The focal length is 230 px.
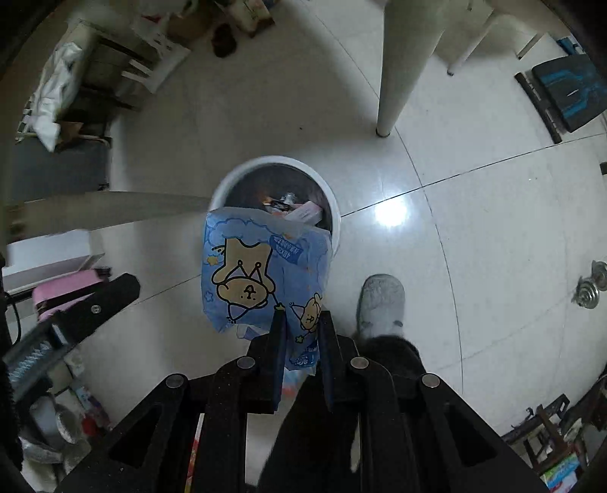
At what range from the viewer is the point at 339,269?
610 millimetres

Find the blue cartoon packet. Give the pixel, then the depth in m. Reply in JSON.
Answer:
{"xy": [266, 273], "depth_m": 0.118}

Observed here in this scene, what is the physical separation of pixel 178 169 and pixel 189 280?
384 millimetres

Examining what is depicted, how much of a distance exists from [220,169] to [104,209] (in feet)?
1.357

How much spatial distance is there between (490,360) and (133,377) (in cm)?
170.6

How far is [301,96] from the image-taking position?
1.831ft

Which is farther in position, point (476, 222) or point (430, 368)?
point (430, 368)

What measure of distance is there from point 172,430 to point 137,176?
992 millimetres

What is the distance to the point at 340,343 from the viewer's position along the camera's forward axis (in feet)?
0.312

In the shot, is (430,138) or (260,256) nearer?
(260,256)

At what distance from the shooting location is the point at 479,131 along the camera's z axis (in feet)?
1.507

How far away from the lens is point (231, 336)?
71.9 cm

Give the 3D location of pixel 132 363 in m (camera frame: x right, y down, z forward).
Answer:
(-0.922, 0.580, 0.920)

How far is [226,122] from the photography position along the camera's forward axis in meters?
0.617

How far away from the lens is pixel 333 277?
2.025 ft

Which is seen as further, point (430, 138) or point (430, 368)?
point (430, 368)

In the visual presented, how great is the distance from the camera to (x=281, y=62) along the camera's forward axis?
0.548m

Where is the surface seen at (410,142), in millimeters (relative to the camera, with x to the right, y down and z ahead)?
(285, -302, 517)
